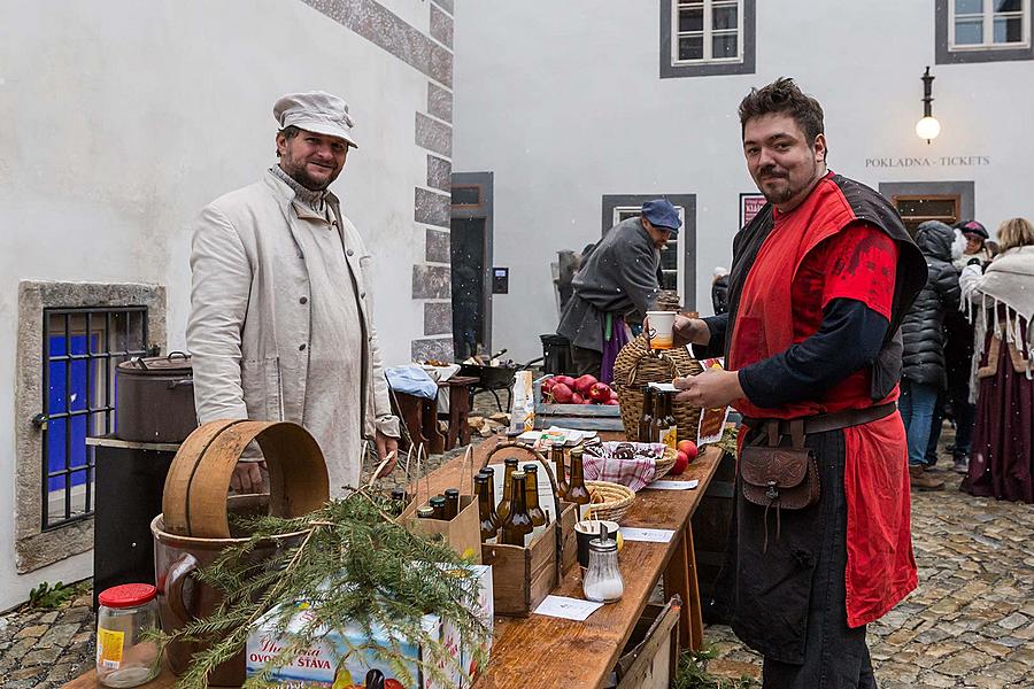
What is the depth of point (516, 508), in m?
2.146
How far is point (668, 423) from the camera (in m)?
3.494
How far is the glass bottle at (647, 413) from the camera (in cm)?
353.1
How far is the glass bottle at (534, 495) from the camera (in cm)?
218.9
